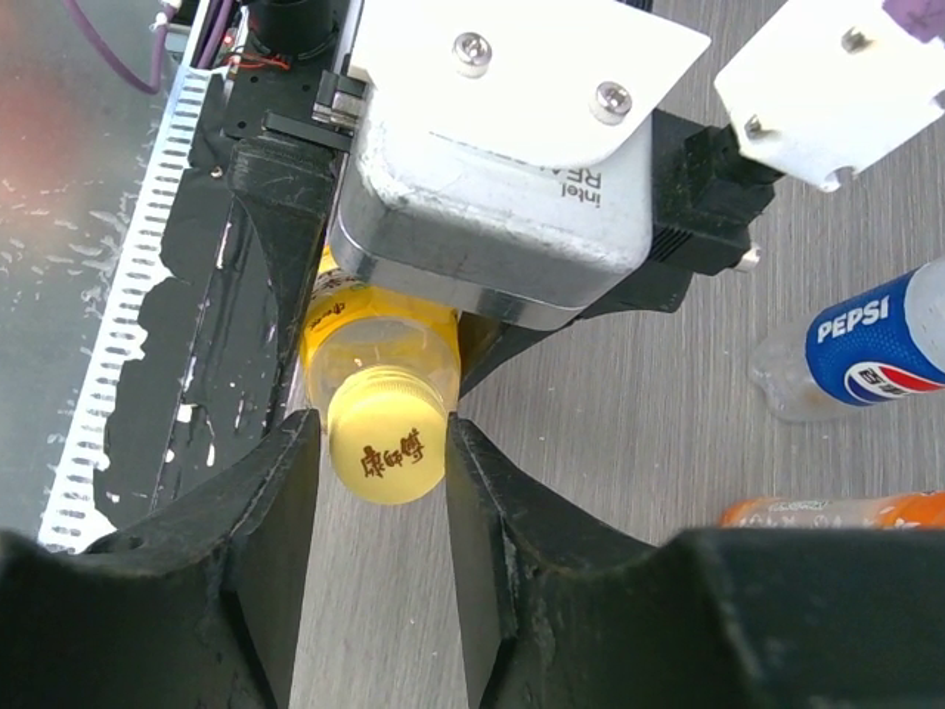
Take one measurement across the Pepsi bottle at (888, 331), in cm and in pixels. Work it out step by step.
Actual size ≈ 5.9 cm
Edge pixels: (878, 286), (904, 396)
Size in pixels = √((904 - 878)² + (396 - 286)²) = 113 px
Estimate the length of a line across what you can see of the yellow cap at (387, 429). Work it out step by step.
Actual size ≈ 3.3 cm
Edge pixels: (387, 367), (387, 504)
Size in pixels = 504 - 367 = 137 px
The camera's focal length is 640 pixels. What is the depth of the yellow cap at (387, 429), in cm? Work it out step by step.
Distance = focal length · actual size / size in pixels = 640 · 3.3 / 137 = 15.4 cm
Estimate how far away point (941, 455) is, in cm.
42.9
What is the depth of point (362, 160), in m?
0.080
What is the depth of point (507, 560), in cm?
7.2
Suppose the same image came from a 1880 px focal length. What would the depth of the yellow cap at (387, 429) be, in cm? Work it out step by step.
Distance = focal length · actual size / size in pixels = 1880 · 3.3 / 137 = 45.3 cm
